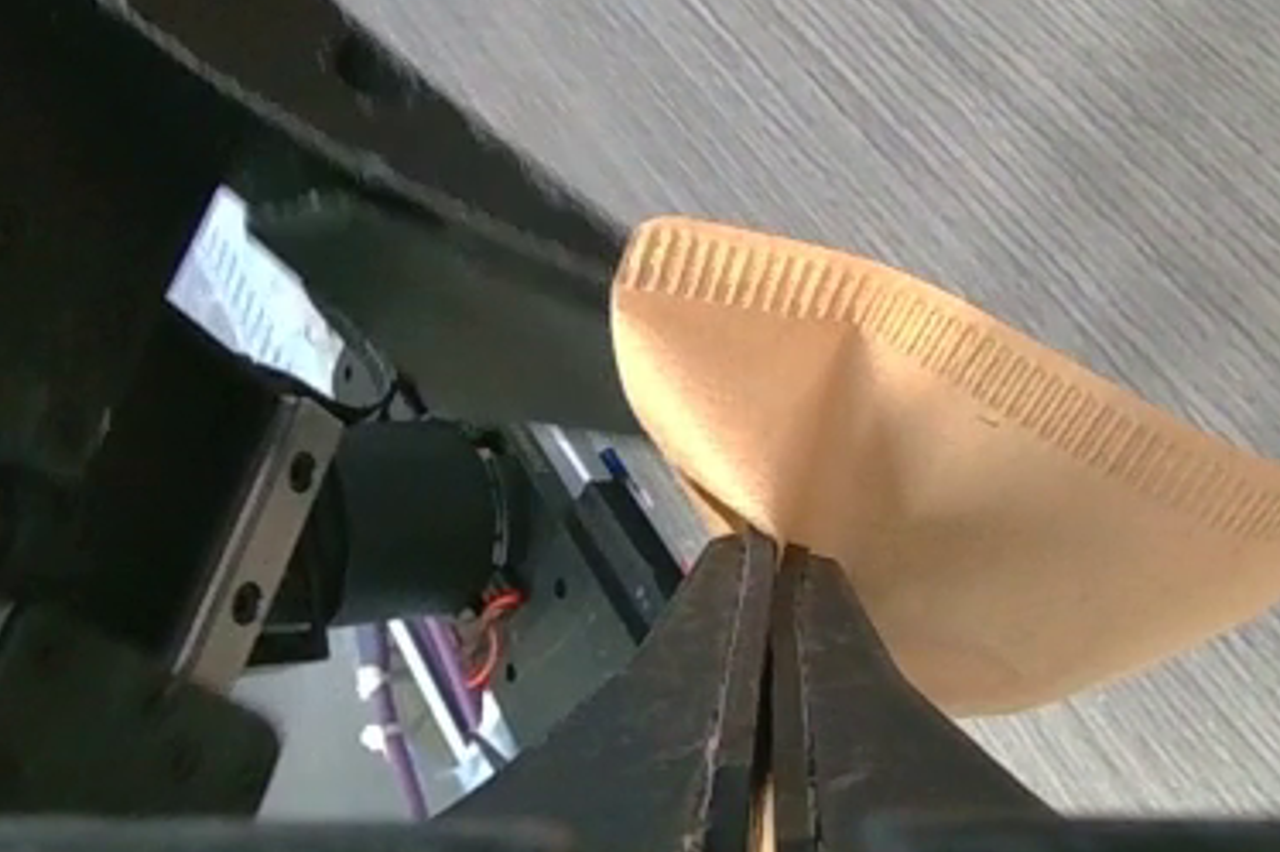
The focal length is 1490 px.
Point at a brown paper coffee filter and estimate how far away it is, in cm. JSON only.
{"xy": [1059, 532], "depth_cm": 14.6}
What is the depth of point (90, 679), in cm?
17.1
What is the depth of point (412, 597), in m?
0.45
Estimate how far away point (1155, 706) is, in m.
0.31
